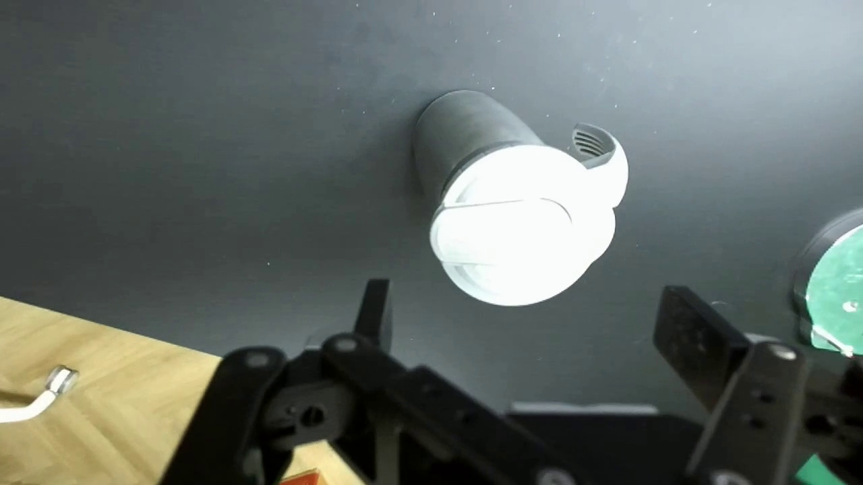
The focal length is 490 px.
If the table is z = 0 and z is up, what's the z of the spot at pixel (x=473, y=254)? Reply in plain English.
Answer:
The spot at pixel (x=473, y=254) is 24.3 cm above the table.
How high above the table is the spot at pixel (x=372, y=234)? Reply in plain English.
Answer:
Measured up from the table, the spot at pixel (x=372, y=234) is at 0.0 cm.
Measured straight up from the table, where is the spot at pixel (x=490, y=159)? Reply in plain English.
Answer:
Measured up from the table, the spot at pixel (x=490, y=159) is at 23.5 cm.
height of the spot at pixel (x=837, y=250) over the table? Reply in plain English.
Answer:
Measured up from the table, the spot at pixel (x=837, y=250) is at 2.0 cm.
